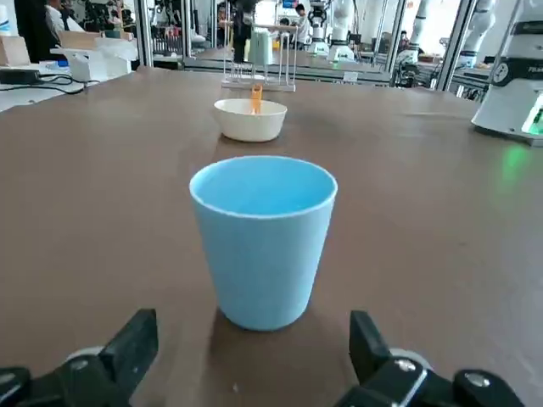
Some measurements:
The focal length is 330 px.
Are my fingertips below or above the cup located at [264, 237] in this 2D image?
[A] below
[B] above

A

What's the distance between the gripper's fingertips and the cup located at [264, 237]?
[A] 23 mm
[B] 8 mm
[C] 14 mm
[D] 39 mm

D

